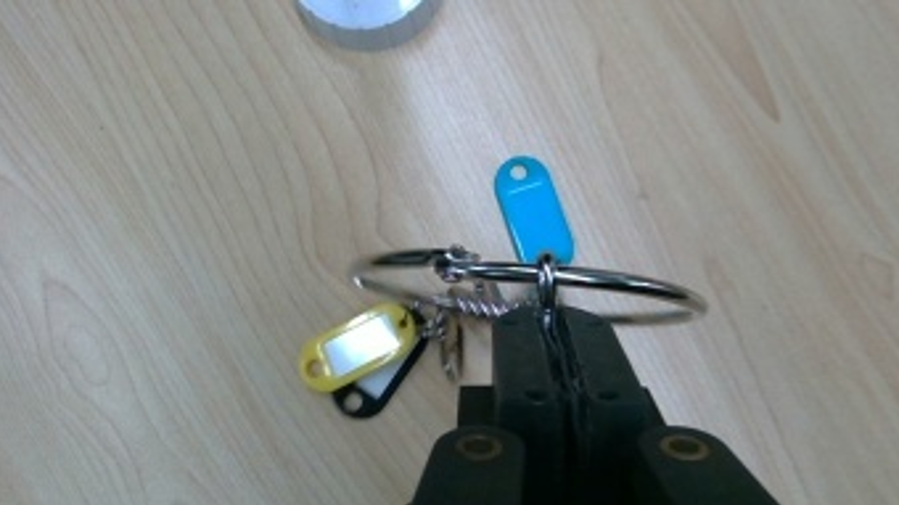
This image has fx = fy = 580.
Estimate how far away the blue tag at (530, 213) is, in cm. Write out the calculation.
True span ≈ 2.1 cm
Edge pixels: (506, 221), (559, 204)
Apparent span = sqrt((559 - 506)^2 + (221 - 204)^2) = 56 px
Depth = focal length * true span / apparent span = 580 * 2.1 / 56 = 21.8 cm
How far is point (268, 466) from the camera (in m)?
0.214
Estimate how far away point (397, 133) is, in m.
0.222
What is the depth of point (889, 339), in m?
0.226
